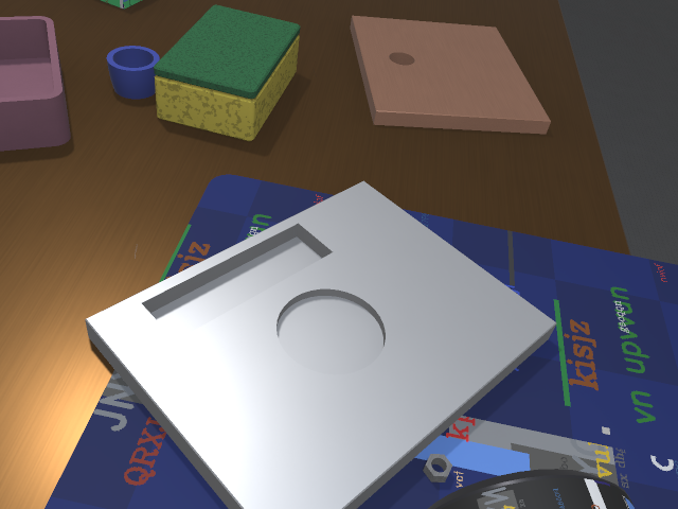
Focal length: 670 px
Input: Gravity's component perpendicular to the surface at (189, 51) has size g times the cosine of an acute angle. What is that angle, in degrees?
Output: approximately 0 deg
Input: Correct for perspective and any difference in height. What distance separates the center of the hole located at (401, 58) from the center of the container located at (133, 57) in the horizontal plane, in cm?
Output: approximately 19.3 cm
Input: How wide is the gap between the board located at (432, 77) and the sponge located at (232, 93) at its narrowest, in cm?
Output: approximately 4.9 cm
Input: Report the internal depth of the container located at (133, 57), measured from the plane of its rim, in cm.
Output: approximately 1.9 cm
